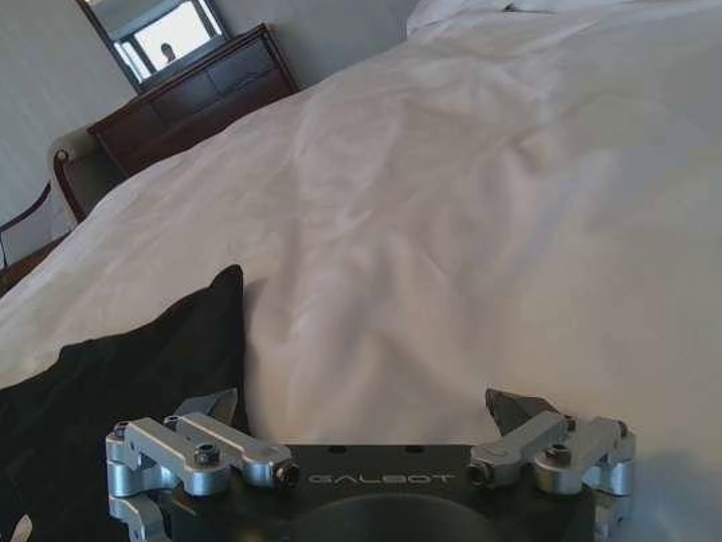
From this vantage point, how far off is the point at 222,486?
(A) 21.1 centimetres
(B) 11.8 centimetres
(B)

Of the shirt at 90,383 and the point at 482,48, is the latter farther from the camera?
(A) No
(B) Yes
(B)

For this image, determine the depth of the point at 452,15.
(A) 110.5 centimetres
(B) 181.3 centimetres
(A)

